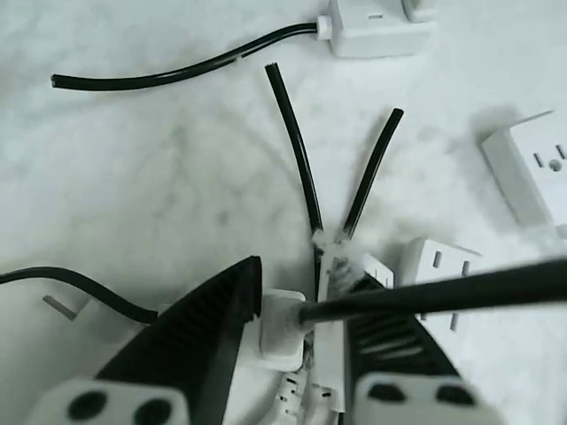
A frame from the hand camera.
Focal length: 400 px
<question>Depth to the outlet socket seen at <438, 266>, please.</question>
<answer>0.164 metres</answer>
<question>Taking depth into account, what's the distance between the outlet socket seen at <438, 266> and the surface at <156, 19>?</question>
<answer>0.186 metres</answer>
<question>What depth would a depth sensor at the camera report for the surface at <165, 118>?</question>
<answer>0.197 metres</answer>
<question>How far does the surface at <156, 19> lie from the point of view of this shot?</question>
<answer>0.214 metres</answer>
